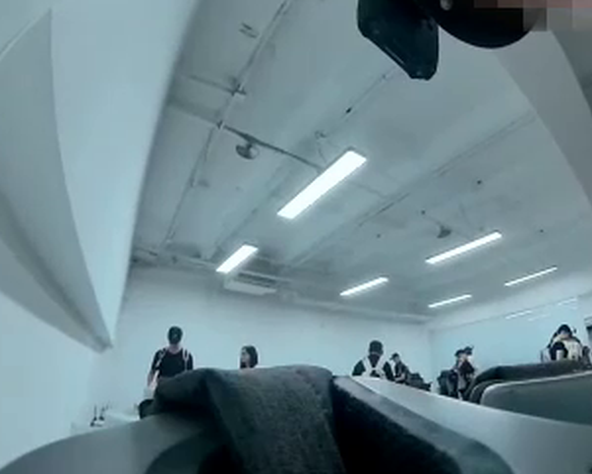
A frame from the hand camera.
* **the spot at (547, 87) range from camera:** 37.0 in
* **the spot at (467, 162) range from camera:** 128.8 in
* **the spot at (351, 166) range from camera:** 101.8 in
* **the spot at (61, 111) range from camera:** 12.4 in
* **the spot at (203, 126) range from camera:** 99.0 in
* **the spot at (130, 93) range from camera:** 29.2 in
